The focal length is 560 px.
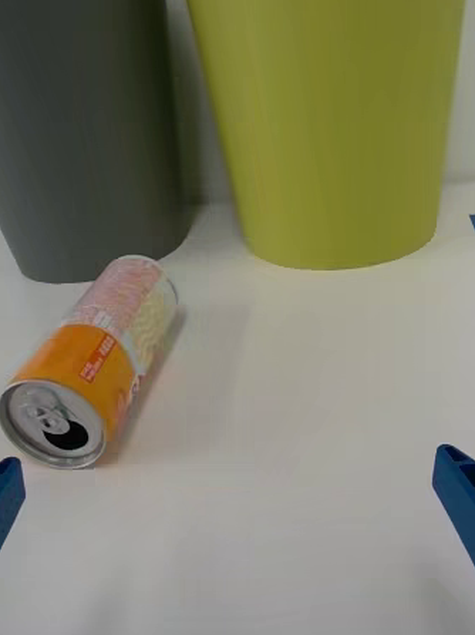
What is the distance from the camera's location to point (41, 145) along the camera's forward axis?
0.386 m

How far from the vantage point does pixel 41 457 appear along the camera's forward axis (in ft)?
0.872

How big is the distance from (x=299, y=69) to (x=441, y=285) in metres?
0.164

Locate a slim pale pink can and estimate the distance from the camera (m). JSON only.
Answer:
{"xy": [94, 360], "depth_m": 0.255}

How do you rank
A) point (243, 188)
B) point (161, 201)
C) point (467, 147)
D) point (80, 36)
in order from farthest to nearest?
point (467, 147)
point (161, 201)
point (243, 188)
point (80, 36)

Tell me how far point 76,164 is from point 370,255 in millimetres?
221

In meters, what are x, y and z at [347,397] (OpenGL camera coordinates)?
(0.055, -0.040, -0.282)

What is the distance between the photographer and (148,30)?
1.266ft

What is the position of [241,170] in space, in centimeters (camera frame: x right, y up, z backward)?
(0.3, 10.7, -40.4)

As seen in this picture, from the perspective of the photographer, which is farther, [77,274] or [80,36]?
[77,274]

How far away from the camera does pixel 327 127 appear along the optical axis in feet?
1.142

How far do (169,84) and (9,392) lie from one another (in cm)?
28.9

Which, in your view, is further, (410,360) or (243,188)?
(243,188)

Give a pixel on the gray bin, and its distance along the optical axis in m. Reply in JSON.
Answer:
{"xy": [61, 107], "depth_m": 0.373}

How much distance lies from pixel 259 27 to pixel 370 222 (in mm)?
145

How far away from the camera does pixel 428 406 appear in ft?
0.879

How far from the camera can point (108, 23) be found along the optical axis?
358 millimetres

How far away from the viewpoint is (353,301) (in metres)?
0.364

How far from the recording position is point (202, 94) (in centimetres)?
51.2

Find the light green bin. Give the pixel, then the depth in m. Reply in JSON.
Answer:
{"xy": [333, 67], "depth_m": 0.326}
